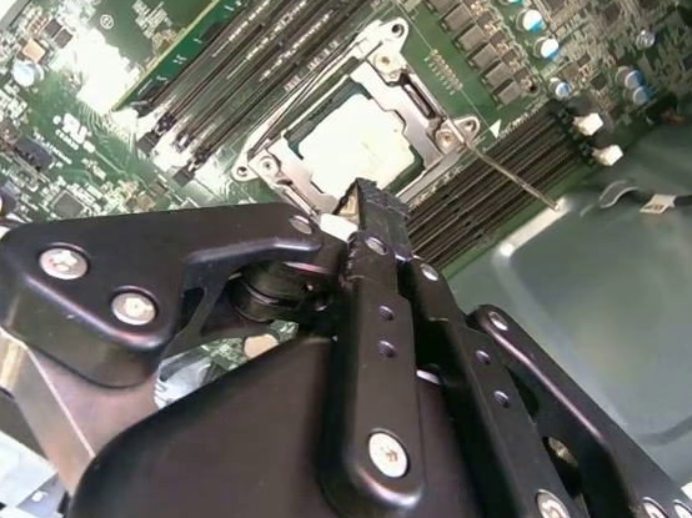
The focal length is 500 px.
(1) How far back from the lens is the spot at (99, 421)? Roughly is fine.
Solution: The camera is 6 cm from the spot at (99, 421).
(2) How far off is the spot at (405, 393) from whoever took this picture? Roughly is fine.
Solution: 7 cm, roughly.
(3) In this photo, does the spot at (166, 418) lie less than 3.7 cm from the point the shot was taken from?
Solution: no
